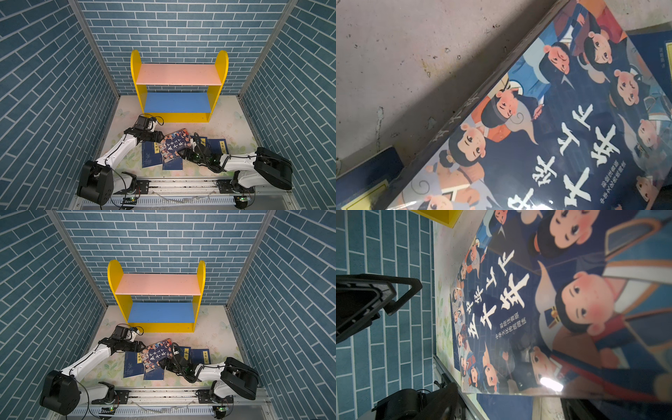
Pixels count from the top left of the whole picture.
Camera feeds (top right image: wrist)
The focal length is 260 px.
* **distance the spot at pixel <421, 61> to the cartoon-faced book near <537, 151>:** 103 mm
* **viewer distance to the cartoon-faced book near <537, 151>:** 182 mm
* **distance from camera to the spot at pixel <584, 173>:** 204 mm
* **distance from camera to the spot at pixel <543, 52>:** 189 mm
